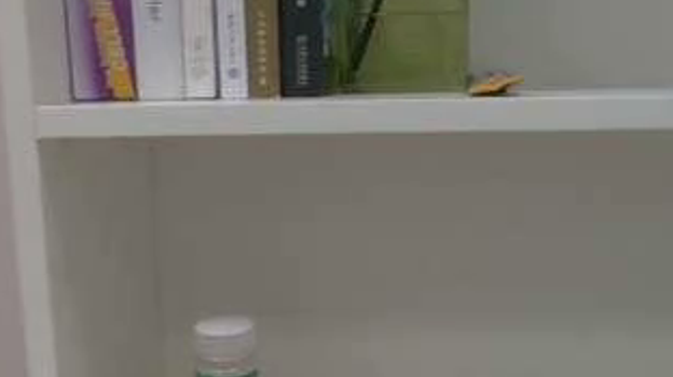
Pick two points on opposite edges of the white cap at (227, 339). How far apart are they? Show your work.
Physical span ≈ 3.8 cm
Edges: (195, 339), (255, 339)
Apparent span = 255 - 195 = 60 px
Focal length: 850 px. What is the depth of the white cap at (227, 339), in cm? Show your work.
Distance = focal length · physical span / apparent span = 850 · 3.8 / 60 = 53.8 cm
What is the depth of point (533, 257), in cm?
71.8
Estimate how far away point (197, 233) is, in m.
0.736
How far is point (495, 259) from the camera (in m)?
0.721
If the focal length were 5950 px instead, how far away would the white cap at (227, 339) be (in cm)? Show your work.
Distance = focal length · physical span / apparent span = 5950 · 3.8 / 60 = 376.8 cm
